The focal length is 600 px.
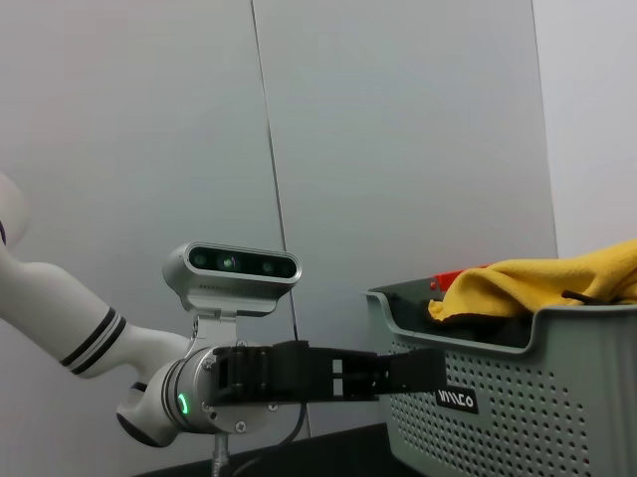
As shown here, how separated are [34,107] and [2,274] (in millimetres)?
347

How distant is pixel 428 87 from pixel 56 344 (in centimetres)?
58.5

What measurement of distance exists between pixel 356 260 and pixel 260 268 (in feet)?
1.18

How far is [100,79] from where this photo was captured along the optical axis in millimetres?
747

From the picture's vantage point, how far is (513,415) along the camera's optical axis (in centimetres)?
49.2

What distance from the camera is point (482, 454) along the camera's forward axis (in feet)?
1.74

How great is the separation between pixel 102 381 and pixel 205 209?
24.8 centimetres

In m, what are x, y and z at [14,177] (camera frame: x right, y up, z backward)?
(-0.370, 0.075, -0.726)

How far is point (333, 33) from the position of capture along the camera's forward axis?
2.656ft

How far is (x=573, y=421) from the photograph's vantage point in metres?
0.44

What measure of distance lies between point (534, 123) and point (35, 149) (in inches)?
26.25

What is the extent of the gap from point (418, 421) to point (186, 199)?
1.289 feet

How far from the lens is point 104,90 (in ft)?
2.46

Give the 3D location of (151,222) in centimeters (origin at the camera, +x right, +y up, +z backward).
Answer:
(-21.8, 2.3, -76.1)

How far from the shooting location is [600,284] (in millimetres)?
501

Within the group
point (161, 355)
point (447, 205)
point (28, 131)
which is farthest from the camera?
point (447, 205)

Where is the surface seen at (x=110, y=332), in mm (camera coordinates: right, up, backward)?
(-172, -74, -487)

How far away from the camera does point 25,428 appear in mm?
734

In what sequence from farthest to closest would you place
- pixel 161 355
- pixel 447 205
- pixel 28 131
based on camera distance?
pixel 447 205 → pixel 28 131 → pixel 161 355

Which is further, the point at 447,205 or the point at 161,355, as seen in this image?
the point at 447,205

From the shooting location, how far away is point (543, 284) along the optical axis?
551 mm

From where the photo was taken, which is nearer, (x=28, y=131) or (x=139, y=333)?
(x=139, y=333)
